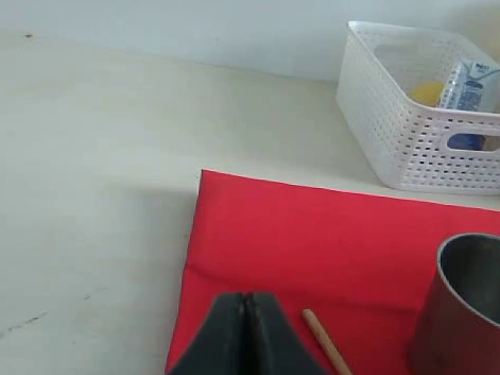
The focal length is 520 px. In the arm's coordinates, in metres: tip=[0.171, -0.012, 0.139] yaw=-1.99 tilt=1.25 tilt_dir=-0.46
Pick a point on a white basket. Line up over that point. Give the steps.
White basket: at (404, 135)
Where the gripper would land: below the picture
Offset right in the picture ≈ 0.158 m
Offset up in the picture ≈ 0.313 m
Picture right, in the arm's axes = (cos(yaw), sin(yaw)) = (cos(-1.99), sin(-1.99)) = (-0.407, -0.913)
Picture up, in the arm's axes = (-sin(yaw), cos(yaw)) = (0.913, -0.407)
Move = offset right × picture right + offset up × picture up = 0.158 × (-0.407, -0.913) + 0.313 × (0.913, -0.407) = (0.221, -0.272) m
Target = tip + move = (0.171, -0.012) + (0.221, -0.272) = (0.392, -0.284) m
Distance to move = √(0.221² + (-0.272)²) = 0.350 m
Lined up before moving (within 0.02 m)? 0.350 ≥ 0.02, so no
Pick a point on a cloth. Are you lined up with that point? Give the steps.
Cloth: at (349, 257)
Where the gripper would land: below the picture
Offset right in the picture ≈ 0.102 m
Offset up in the picture ≈ 0.198 m
Picture right, in the arm's axes = (cos(yaw), sin(yaw)) = (cos(-1.99), sin(-1.99)) = (-0.407, -0.913)
Picture up, in the arm's axes = (-sin(yaw), cos(yaw)) = (0.913, -0.407)
Move = offset right × picture right + offset up × picture up = 0.102 × (-0.407, -0.913) + 0.198 × (0.913, -0.407) = (0.139, -0.174) m
Target = tip + move = (0.171, -0.012) + (0.139, -0.174) = (0.310, -0.186) m
Distance to move = √(0.139² + (-0.174)²) = 0.223 m
Lined up (within 0.02 m)? 0.223 ≥ 0.02, so no
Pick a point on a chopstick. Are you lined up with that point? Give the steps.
Chopstick: at (320, 333)
Where the gripper would land: below the picture
Offset right in the picture ≈ 0.071 m
Offset up in the picture ≈ 0.127 m
Picture right, in the arm's axes = (cos(yaw), sin(yaw)) = (cos(-1.99), sin(-1.99)) = (-0.407, -0.913)
Picture up, in the arm's axes = (-sin(yaw), cos(yaw)) = (0.913, -0.407)
Move = offset right × picture right + offset up × picture up = 0.071 × (-0.407, -0.913) + 0.127 × (0.913, -0.407) = (0.087, -0.117) m
Target = tip + move = (0.171, -0.012) + (0.087, -0.117) = (0.258, -0.129) m
Distance to move = √(0.087² + (-0.117)²) = 0.146 m
Lined up (within 0.02 m)? 0.146 ≥ 0.02, so no
